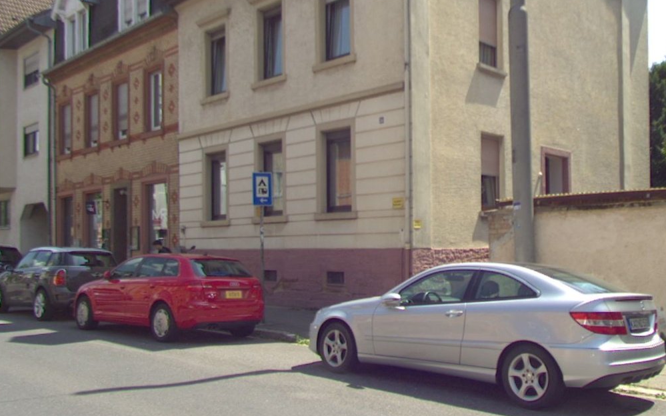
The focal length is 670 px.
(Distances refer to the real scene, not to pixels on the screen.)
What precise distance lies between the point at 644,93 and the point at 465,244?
11.5 metres

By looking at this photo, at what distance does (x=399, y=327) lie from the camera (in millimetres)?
7401

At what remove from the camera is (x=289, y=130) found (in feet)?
51.3

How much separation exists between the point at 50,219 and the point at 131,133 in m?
10.5

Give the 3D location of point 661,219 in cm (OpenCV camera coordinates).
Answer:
(467, 15, 903)

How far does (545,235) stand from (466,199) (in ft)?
12.2

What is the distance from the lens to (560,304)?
6.10 m

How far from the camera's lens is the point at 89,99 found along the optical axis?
2428 cm

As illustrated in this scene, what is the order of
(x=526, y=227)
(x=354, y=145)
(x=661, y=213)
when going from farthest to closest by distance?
(x=354, y=145) > (x=526, y=227) > (x=661, y=213)

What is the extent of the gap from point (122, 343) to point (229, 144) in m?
7.29

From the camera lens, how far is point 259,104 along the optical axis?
652 inches

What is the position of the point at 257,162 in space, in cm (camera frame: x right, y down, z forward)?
(-183, -108, 1664)

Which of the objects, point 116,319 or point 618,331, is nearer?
point 618,331

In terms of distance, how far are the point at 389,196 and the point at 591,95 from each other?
27.9 ft

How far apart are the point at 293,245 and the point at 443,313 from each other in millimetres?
8696

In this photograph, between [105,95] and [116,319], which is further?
[105,95]

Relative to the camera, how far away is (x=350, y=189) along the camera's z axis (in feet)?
49.3

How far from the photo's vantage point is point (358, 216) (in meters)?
13.8

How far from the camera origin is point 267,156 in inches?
651

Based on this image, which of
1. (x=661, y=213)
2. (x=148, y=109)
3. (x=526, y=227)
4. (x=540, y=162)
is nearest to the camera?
(x=661, y=213)

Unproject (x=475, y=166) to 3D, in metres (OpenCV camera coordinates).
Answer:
(3.11, -0.88, 14.30)

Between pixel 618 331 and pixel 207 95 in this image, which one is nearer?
pixel 618 331

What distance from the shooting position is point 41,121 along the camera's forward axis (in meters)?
27.4
